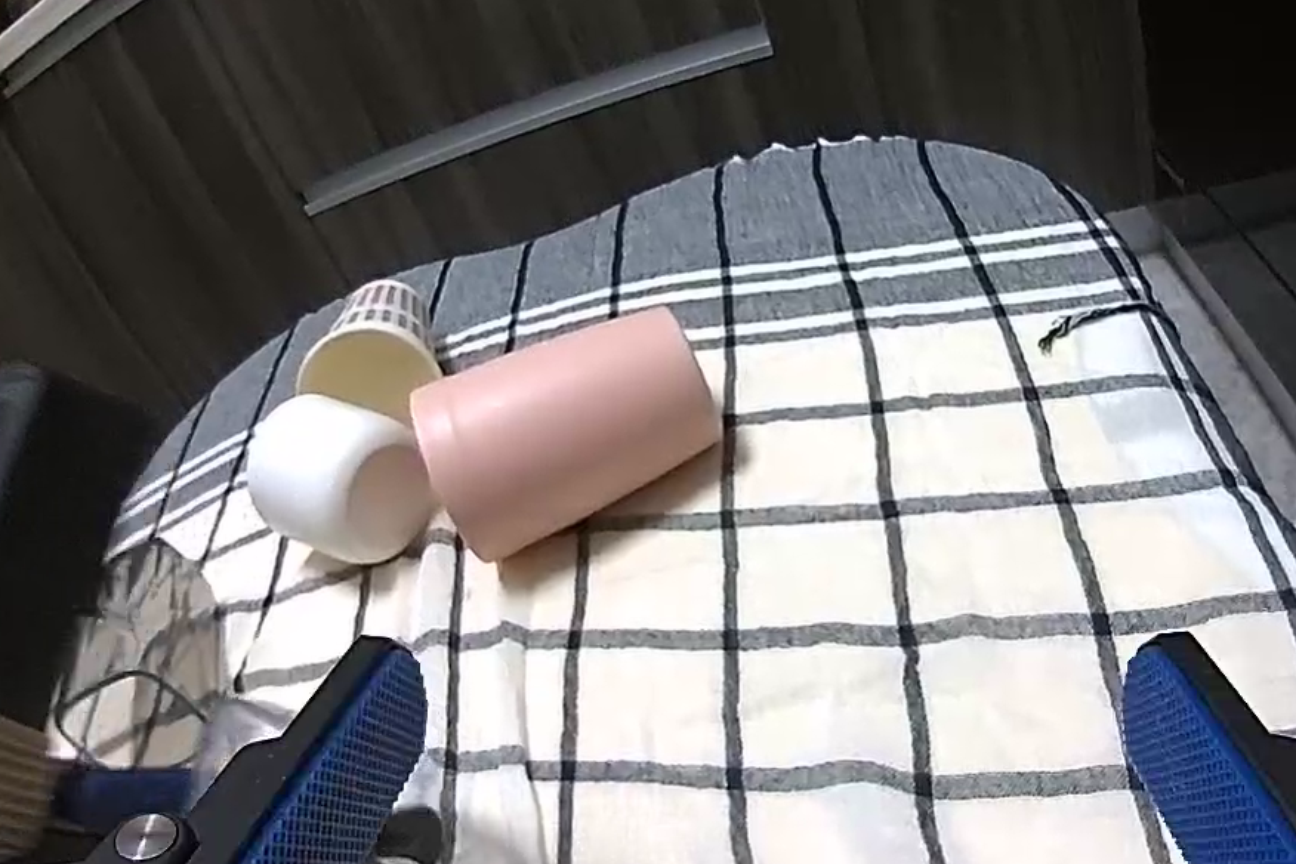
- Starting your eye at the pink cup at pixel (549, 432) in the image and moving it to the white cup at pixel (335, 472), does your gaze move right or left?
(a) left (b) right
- (a) left
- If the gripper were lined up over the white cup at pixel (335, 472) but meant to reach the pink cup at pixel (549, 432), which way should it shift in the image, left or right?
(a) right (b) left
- (a) right
